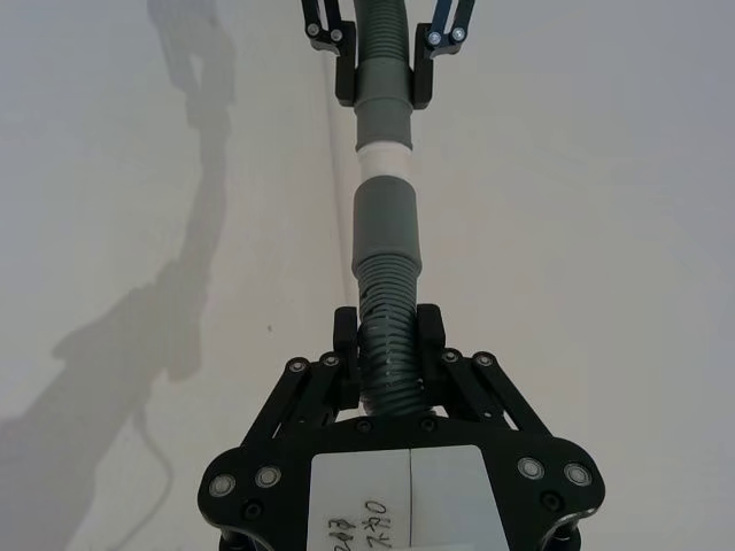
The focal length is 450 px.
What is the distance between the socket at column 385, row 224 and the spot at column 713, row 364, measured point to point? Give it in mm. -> Around 437 millimetres.
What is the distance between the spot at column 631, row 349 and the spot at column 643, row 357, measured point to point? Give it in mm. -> Around 14 millimetres.
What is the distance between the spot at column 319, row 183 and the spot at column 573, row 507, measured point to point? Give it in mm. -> Around 345 millimetres.
